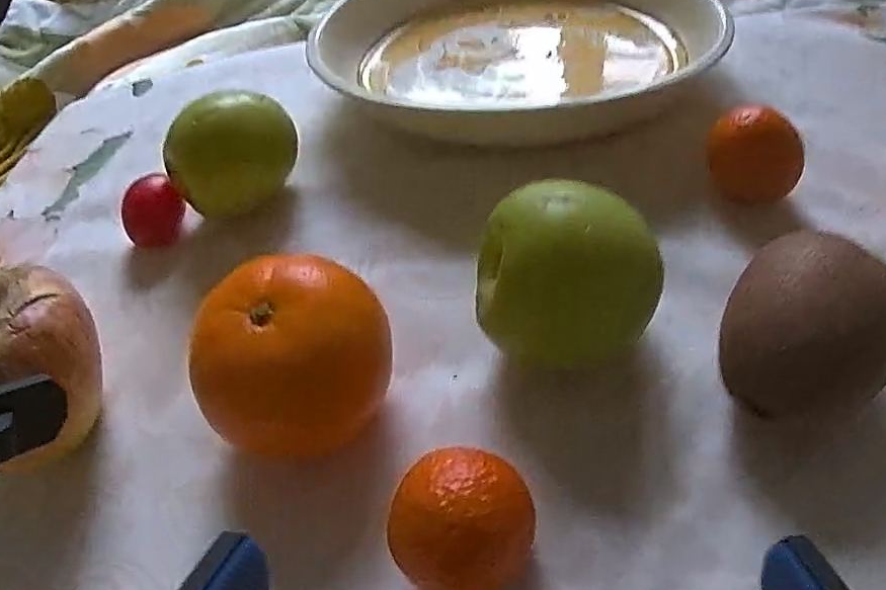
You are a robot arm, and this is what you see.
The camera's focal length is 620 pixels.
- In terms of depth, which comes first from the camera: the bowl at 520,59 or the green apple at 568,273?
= green apple
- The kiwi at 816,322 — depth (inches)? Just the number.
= 5.6
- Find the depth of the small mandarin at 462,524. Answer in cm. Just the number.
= 12.9
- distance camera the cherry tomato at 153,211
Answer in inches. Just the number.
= 8.6
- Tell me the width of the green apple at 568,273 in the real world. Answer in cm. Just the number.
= 5.2
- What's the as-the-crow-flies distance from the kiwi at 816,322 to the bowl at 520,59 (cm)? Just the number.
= 20.8
